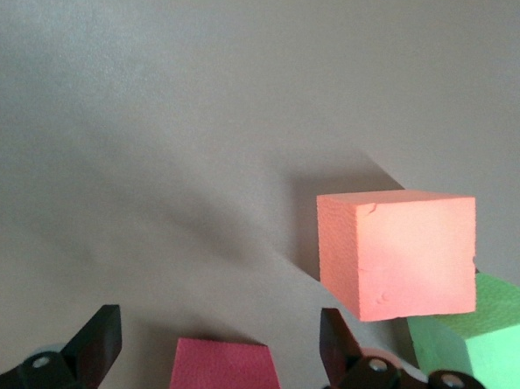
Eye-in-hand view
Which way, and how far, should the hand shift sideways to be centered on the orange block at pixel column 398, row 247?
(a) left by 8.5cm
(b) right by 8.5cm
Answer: b
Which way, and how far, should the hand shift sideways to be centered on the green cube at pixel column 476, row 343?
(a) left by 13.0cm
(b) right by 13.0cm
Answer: b
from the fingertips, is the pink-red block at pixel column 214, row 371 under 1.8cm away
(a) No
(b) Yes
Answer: a
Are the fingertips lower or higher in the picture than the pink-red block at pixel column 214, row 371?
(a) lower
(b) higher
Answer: b
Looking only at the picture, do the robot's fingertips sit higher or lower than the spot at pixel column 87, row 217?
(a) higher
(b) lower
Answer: b
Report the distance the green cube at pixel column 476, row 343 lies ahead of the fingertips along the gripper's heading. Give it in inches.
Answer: 0.3in
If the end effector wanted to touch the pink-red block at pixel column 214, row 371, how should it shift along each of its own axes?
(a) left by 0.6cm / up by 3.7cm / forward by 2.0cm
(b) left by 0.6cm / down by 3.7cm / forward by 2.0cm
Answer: b
